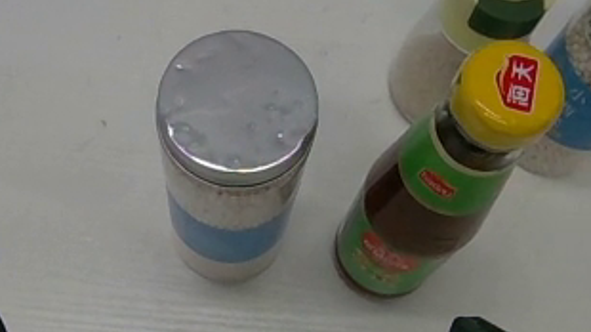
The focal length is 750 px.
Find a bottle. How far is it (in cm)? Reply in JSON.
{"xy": [424, 203], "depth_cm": 27.4}
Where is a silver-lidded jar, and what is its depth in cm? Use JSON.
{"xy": [237, 109], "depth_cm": 25.6}
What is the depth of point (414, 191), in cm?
27.3
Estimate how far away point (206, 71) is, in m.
0.26
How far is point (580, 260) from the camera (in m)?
0.41
